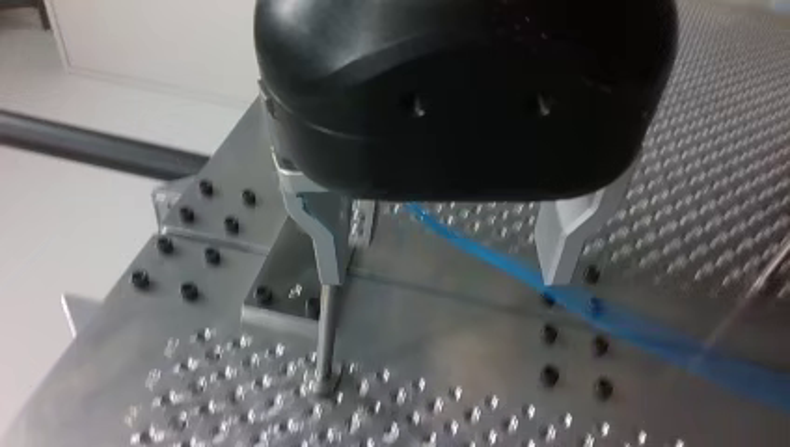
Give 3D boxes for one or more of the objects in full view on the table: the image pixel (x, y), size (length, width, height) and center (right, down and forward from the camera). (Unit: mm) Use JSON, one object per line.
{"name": "metal rod", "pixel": [325, 379], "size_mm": [21, 10, 59], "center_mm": [-34, 61, 286]}

